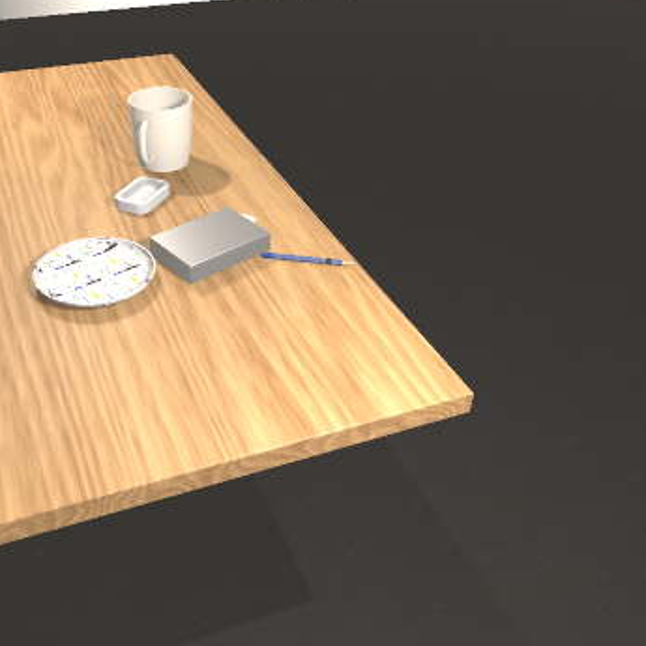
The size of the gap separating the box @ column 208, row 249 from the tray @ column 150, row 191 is 0.096 m.
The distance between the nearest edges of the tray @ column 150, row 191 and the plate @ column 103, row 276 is 0.095 m.
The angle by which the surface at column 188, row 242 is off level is 0°.
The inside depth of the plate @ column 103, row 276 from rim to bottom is 0.012 m.
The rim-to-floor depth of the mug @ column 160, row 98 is 0.102 m.
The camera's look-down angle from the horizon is 37°.
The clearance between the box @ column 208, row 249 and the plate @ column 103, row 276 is 0.010 m.
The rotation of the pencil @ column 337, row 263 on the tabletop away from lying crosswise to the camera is 6°.
